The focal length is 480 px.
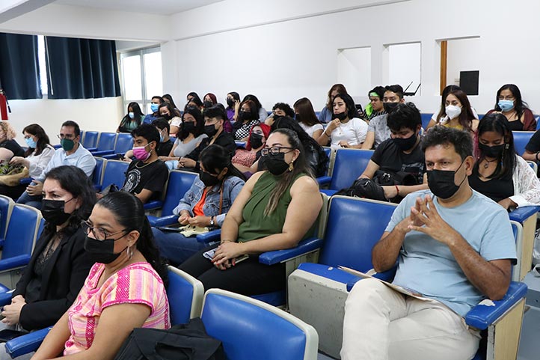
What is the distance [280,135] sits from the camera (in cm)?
257

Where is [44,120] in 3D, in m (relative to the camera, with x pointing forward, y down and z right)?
(9.91, -1.23, -4.63)

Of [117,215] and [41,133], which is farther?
[41,133]

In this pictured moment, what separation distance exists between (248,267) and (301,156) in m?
0.68

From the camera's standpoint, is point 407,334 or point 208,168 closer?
point 407,334

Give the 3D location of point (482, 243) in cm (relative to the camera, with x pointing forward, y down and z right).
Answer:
(171, 22, 75)

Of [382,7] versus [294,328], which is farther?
[382,7]

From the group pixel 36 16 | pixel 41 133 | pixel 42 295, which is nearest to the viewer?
pixel 42 295

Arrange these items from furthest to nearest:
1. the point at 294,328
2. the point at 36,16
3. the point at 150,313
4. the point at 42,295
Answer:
the point at 36,16 → the point at 42,295 → the point at 150,313 → the point at 294,328

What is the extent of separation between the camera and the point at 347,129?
442cm

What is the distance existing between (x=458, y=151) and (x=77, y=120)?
10080mm

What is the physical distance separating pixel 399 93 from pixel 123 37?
6.10m

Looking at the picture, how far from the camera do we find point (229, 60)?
8914 millimetres

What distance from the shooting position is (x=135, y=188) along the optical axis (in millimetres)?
3467

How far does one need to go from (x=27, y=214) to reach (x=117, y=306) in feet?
5.03

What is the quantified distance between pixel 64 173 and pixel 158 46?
910cm

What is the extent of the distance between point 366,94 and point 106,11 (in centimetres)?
513

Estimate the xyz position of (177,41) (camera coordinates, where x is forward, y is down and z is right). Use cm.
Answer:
(1001, -287, -192)

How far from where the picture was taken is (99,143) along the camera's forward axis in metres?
6.80

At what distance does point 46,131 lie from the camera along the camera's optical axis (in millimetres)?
10008

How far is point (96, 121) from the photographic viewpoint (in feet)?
36.0

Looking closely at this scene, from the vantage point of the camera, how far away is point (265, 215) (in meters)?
2.43

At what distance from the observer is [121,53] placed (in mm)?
11531
